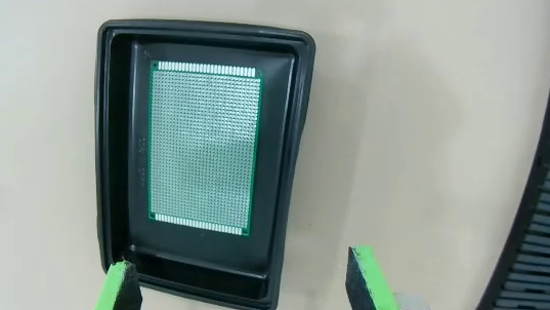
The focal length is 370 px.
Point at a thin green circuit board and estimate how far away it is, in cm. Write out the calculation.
Position in the image: (204, 106)
Edge pixels: (194, 227), (207, 64)
Apparent size = √((207 − 194)² + (227 − 64)²) = 164 px
Physical size ≈ 11.9 cm
Distance from the camera = focal length × physical size / apparent size = 370 × 11.9 / 164 = 26.8 cm
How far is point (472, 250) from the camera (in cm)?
24.5
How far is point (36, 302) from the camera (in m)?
0.339
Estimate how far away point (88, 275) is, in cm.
31.0
